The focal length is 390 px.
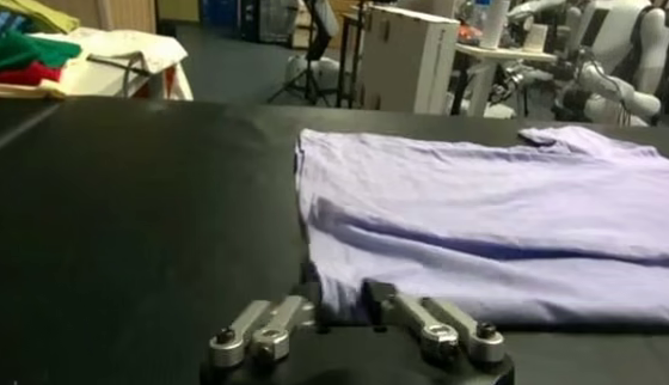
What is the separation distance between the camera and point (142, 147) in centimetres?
41.6

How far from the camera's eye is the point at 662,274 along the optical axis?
11.76 inches

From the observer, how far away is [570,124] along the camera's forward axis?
688 millimetres

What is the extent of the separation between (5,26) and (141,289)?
0.55 m

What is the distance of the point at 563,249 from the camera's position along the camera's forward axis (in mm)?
299

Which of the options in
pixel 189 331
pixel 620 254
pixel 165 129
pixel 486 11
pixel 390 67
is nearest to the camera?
pixel 189 331

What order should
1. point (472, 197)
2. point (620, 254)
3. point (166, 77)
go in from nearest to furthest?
point (620, 254) → point (472, 197) → point (166, 77)

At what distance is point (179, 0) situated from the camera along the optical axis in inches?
251.55

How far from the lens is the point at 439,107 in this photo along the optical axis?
1.38m

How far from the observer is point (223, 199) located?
0.34 metres

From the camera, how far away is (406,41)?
55.24 inches

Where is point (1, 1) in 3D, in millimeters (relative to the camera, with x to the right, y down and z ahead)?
(-480, -274, 556)

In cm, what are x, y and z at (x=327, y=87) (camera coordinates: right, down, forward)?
(-6.6, -99.7, 376.4)

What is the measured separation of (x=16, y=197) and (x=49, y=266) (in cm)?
10.6

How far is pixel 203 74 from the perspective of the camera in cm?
390.0

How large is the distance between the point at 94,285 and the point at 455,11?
2.56 meters

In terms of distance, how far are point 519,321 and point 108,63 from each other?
2.554 ft

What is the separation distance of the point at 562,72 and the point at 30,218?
186.9 centimetres

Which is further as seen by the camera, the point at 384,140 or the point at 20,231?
the point at 384,140

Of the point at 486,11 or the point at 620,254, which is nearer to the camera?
the point at 620,254

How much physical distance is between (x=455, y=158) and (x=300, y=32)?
5547 millimetres

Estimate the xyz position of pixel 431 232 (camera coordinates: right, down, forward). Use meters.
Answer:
(0.073, 0.030, 0.298)
